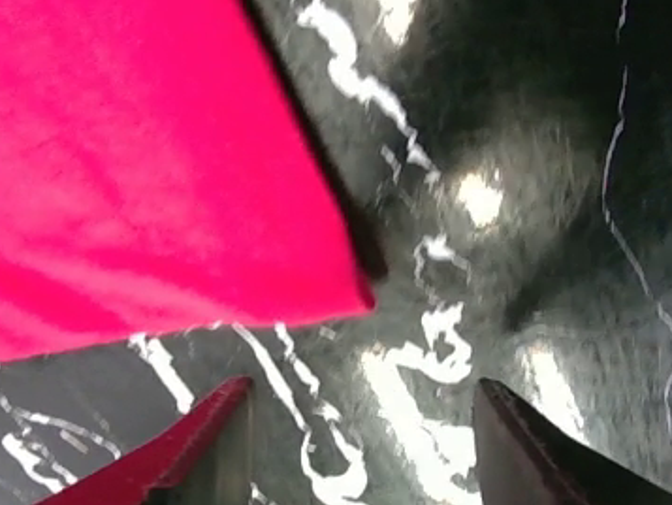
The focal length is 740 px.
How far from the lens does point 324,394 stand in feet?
0.61

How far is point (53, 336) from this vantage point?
20.0 cm

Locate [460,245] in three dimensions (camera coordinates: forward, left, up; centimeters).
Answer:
(14.1, -2.4, 0.1)

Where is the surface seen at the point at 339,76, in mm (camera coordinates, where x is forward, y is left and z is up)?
(129, -1, 30)

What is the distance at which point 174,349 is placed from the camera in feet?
0.64

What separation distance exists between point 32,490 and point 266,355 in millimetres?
165

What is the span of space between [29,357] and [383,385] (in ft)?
0.38

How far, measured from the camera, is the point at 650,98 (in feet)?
0.36

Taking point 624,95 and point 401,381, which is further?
point 401,381

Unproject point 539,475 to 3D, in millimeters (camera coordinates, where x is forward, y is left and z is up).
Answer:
(92, -26, -29)

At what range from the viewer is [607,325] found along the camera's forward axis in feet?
0.46

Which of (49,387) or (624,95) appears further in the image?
(49,387)

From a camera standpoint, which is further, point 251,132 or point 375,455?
point 375,455

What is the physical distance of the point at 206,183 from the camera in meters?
0.15

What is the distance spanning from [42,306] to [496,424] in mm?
127

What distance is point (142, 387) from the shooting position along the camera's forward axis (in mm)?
214

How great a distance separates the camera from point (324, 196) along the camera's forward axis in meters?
0.14

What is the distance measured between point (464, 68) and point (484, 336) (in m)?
0.06

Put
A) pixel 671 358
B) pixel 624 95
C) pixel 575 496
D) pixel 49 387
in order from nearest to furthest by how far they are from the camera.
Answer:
pixel 575 496
pixel 624 95
pixel 671 358
pixel 49 387

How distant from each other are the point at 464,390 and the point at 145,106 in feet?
0.30

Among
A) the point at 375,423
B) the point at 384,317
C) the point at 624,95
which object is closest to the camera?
the point at 624,95

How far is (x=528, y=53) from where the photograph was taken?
114 millimetres

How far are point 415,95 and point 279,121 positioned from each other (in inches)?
1.04
